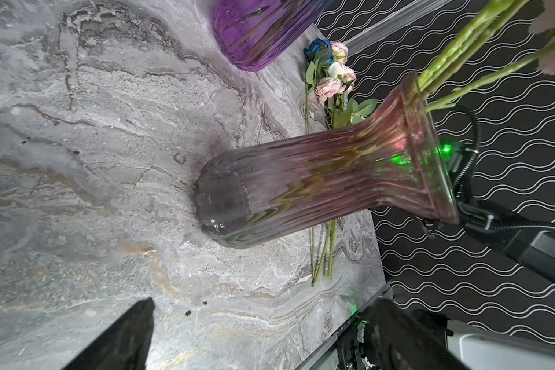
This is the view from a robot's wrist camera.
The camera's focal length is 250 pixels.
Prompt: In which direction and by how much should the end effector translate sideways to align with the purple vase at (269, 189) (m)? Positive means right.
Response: 0.003

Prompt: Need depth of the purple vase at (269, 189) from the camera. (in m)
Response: 0.208

